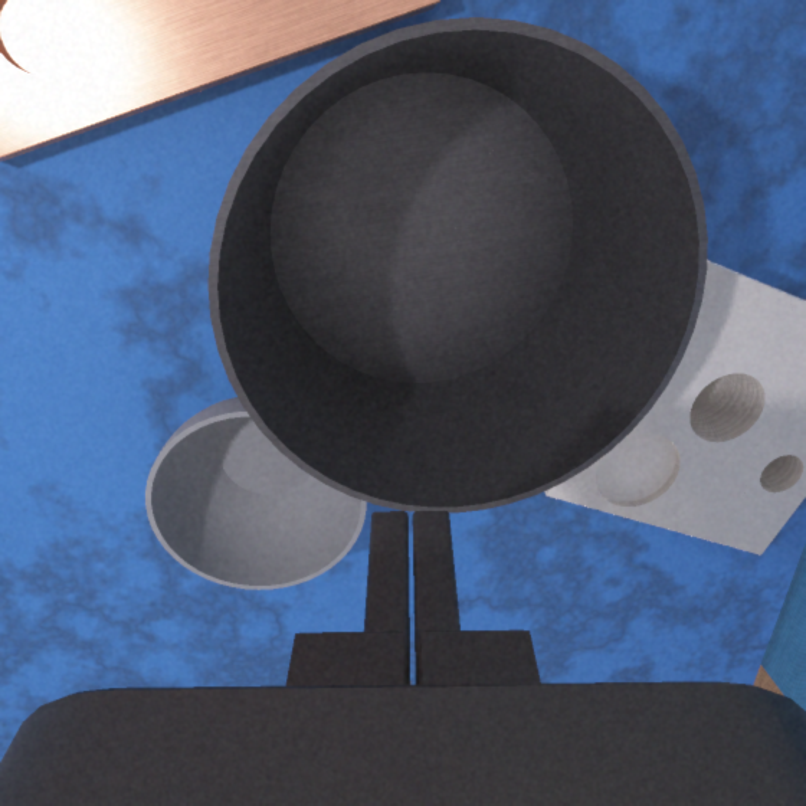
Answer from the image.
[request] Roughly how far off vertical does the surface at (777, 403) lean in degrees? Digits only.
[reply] 90
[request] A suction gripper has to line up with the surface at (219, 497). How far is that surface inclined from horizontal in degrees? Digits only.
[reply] 47
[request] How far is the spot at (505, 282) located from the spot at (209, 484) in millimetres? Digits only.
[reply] 201
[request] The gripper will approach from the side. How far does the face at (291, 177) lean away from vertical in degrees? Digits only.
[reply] 89
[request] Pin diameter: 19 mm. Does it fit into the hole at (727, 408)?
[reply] Yes.
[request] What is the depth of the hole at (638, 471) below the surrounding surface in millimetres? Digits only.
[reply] 5
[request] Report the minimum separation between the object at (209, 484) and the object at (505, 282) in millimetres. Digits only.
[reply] 7
